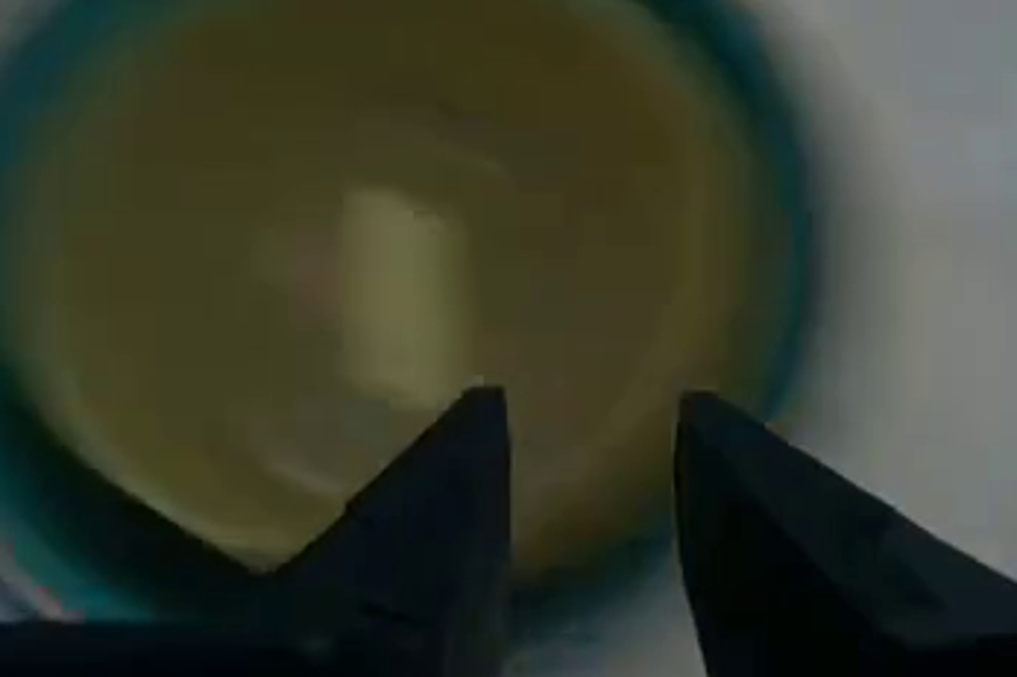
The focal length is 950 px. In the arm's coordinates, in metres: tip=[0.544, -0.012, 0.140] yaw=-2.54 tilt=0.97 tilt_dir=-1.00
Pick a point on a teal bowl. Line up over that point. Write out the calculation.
Teal bowl: pixel (77, 552)
Going straight down, the gripper lands at: (548, 557)
Error right in the image ≈ -0.067 m
Error up in the image ≈ -0.004 m
Image right, in the arm's axes = (cos(yaw), sin(yaw)) = (cos(-2.54), sin(-2.54)) = (-0.824, -0.566)
Image up, in the arm's axes = (-sin(yaw), cos(yaw)) = (0.566, -0.824)
Move = error right × image right + error up × image up = -0.067 × (-0.824, -0.566) + (-0.004) × (0.566, -0.824) = (0.053, 0.041) m
New position = tip + move = (0.544, -0.012) + (0.053, 0.041) = (0.597, 0.029) m
Length of the move = √(0.053² + 0.041²) = 0.067 m
Lined up to begin with (within 0.02 m)? 0.067 ≥ 0.02, so no
